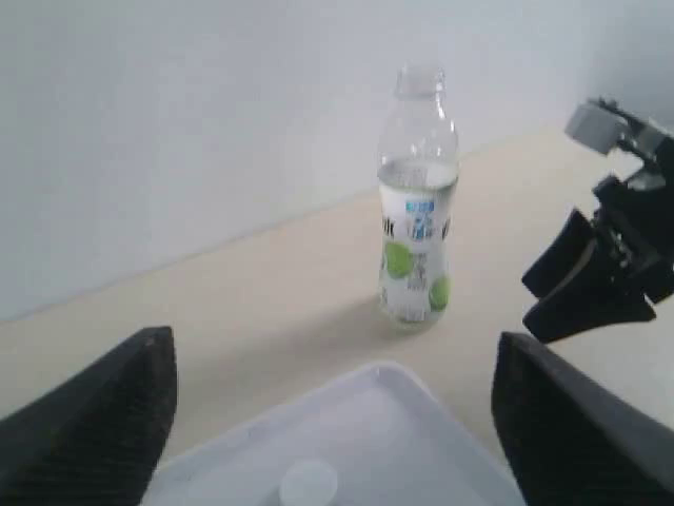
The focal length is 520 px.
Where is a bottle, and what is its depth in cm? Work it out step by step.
Location: (418, 226)
Edges: (380, 197), (452, 197)
Apparent size = 452 - 380 = 72 px
Actual size: about 5.4 cm
Distance from the camera = focal length * actual size / apparent size = 520 * 5.4 / 72 = 39.0 cm
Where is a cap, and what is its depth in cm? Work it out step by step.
Location: (309, 485)
Edges: (280, 482), (337, 482)
Apparent size = 337 - 280 = 57 px
Actual size: about 3.9 cm
Distance from the camera = focal length * actual size / apparent size = 520 * 3.9 / 57 = 35.6 cm
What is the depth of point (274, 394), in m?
0.42
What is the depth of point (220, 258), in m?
0.60
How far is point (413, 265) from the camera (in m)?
0.41
